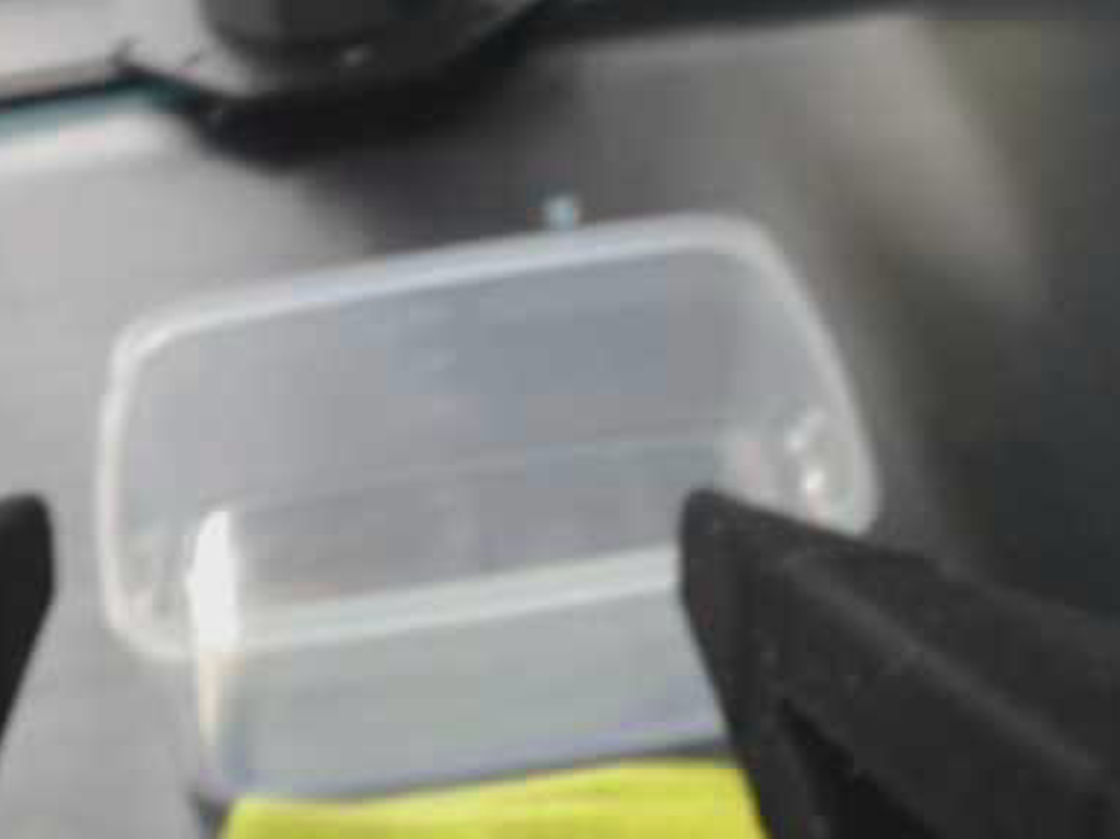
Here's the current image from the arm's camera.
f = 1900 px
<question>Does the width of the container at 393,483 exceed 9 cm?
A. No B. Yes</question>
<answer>B</answer>
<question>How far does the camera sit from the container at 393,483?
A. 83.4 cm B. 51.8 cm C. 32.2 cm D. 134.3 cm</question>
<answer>B</answer>
